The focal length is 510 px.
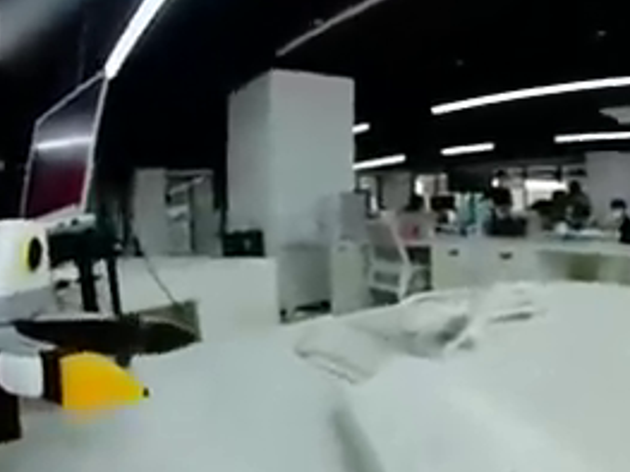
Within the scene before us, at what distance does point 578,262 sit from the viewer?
8.036 ft

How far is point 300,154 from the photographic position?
15.841 ft

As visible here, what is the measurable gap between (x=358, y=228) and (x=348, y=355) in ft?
11.54

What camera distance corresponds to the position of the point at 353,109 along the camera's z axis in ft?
17.29

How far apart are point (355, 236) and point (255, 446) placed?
3726 mm

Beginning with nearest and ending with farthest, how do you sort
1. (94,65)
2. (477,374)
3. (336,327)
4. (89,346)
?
(89,346)
(477,374)
(336,327)
(94,65)

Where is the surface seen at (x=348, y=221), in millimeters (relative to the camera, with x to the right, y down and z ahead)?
(269, -115, 4126)

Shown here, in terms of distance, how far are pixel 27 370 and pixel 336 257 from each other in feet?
12.32

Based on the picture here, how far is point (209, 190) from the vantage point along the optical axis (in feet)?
18.69

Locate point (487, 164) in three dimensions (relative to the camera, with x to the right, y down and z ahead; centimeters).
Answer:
(178.4, -80.5, 514.3)

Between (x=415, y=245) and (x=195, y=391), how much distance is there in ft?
9.86

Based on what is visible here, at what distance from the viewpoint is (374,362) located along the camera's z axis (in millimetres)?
502

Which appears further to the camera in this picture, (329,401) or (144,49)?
(144,49)

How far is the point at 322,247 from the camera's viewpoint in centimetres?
449.6

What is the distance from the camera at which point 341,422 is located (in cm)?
35.8

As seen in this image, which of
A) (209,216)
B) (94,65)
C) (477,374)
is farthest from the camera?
(209,216)

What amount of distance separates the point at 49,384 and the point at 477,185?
5.33 metres

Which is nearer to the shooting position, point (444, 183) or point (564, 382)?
point (564, 382)

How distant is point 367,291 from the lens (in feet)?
12.06

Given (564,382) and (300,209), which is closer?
(564,382)

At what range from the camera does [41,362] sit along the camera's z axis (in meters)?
0.26

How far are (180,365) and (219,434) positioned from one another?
9.28 inches

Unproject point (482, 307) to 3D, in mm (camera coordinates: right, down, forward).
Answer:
(199, 84, 574)
